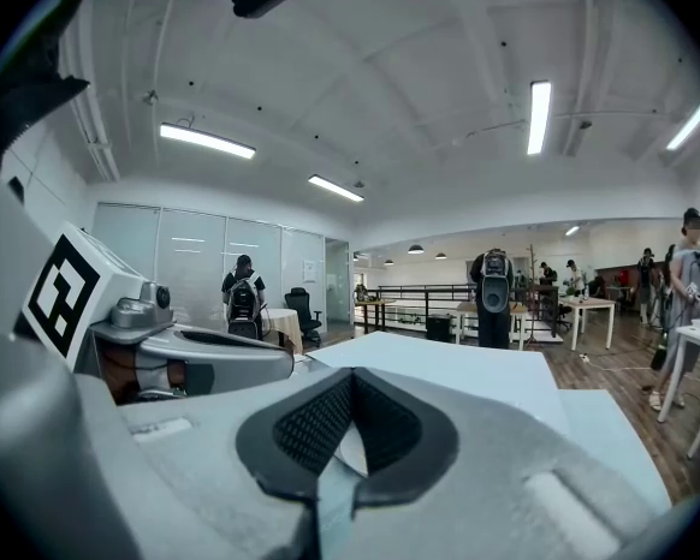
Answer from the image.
1. Please compare pixel (271, 316) and pixel (291, 149) and say which is nearer to the camera.
pixel (271, 316)
2. Between pixel (271, 316) and pixel (389, 126), how far is it?
3.43 m
3. Can you tell if pixel (327, 267) is closer to the camera than pixel (506, 161)? Return a boolean.
false
4. How much distance separates the camera from pixel (338, 284)?
4.77 m
5. Of the two, pixel (389, 126) and pixel (342, 234), which one is farther back?
pixel (342, 234)
6. Judging from the image, how far is pixel (291, 149) from pixel (506, 161)?
4.06 m
